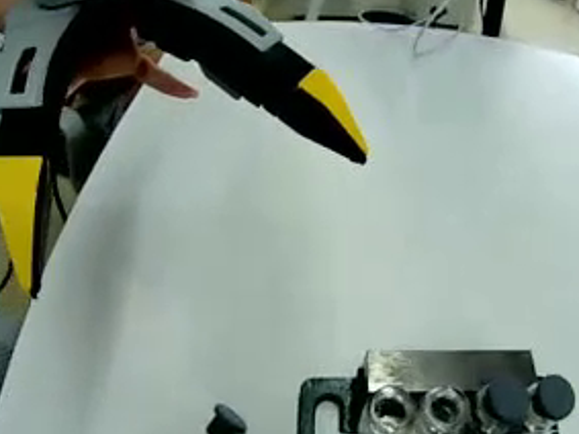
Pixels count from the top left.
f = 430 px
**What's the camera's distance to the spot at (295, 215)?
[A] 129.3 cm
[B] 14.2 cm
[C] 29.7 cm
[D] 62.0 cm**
C

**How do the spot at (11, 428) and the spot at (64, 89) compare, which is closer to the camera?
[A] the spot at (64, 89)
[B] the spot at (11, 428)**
A

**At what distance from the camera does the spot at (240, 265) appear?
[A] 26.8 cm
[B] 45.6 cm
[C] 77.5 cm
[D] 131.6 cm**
A

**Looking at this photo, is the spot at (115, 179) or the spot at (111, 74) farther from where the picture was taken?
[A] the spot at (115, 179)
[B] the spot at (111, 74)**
A

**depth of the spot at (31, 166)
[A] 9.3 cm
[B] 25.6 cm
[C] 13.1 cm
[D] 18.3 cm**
C

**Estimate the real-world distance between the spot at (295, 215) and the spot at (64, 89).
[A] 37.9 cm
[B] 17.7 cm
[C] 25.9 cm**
B

